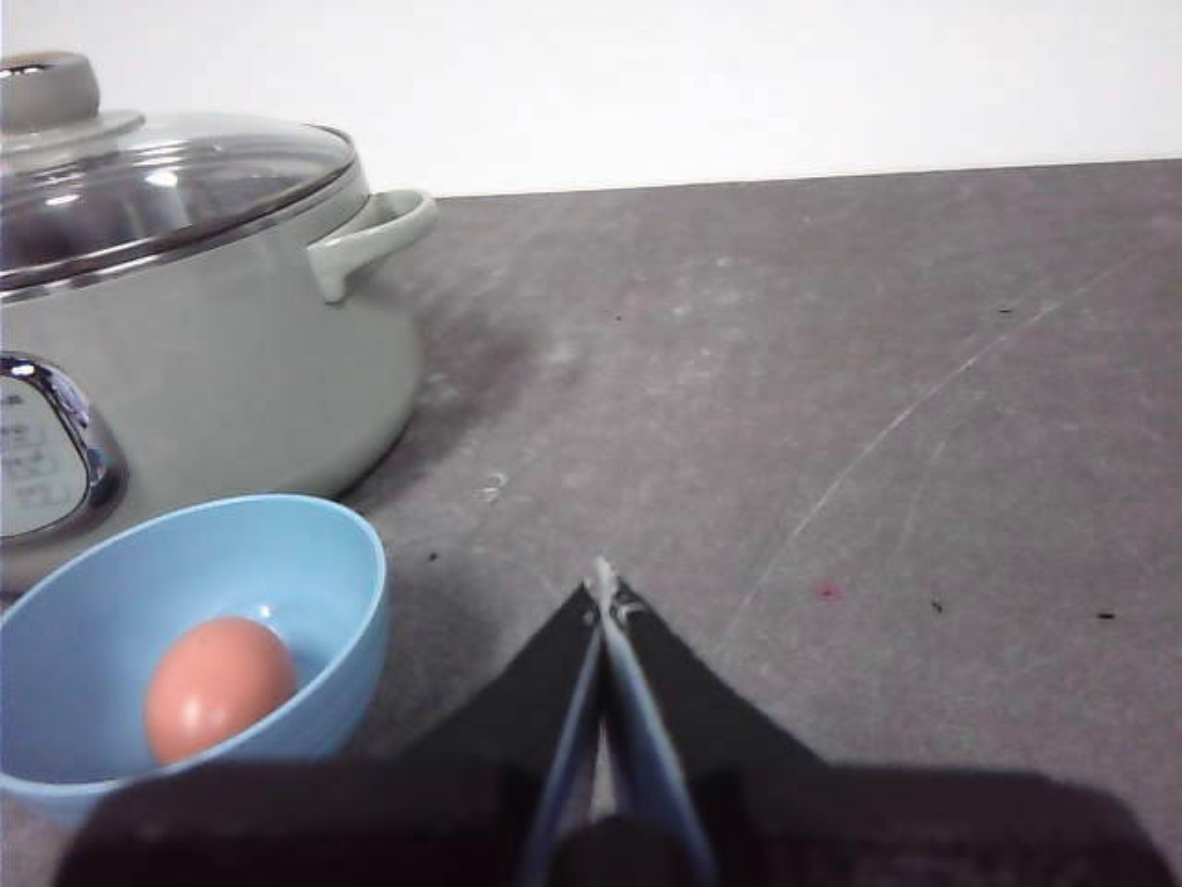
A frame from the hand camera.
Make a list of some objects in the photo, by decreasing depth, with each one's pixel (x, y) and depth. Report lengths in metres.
1. light blue bowl: [80, 651], 0.271 m
2. brown egg: [222, 677], 0.248 m

